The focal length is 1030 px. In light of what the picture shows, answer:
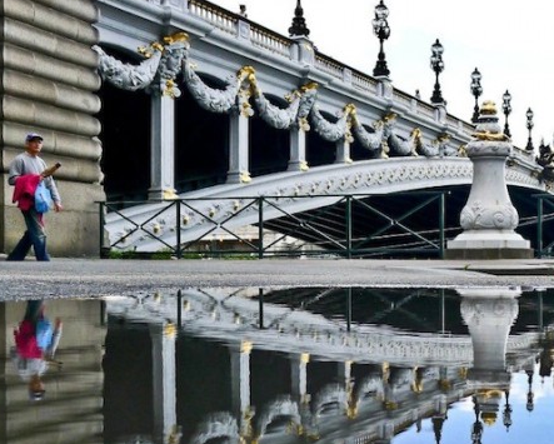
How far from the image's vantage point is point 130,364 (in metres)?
3.56

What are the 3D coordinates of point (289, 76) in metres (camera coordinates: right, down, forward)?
(0.41, -4.66, 33.40)

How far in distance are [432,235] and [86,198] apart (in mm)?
37339

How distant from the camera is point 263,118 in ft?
108

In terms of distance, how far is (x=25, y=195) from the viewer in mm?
12996

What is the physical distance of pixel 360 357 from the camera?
3.84 meters

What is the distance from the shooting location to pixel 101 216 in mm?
17605

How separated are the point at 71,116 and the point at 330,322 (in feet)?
39.3

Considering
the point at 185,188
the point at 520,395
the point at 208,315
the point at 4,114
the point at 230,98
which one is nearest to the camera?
the point at 520,395

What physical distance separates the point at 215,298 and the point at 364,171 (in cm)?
2700

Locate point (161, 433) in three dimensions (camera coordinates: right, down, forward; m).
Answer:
(-0.26, 0.47, 2.31)

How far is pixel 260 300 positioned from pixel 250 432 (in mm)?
4626

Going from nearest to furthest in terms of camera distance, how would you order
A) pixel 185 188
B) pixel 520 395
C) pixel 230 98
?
pixel 520 395
pixel 230 98
pixel 185 188

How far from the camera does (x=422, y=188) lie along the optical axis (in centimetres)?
3996

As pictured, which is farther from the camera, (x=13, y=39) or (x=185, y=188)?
(x=185, y=188)

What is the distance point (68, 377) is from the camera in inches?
126

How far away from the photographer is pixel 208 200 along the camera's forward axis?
82.5 ft

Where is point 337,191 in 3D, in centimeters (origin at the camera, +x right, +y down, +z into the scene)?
(189, -94, 3250)

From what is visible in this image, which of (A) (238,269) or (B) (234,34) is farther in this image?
(B) (234,34)

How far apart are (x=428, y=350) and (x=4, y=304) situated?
3.13 m

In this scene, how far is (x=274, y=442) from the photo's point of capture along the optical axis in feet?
7.27

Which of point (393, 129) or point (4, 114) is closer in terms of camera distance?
point (4, 114)

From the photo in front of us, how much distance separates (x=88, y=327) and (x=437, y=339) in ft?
5.41
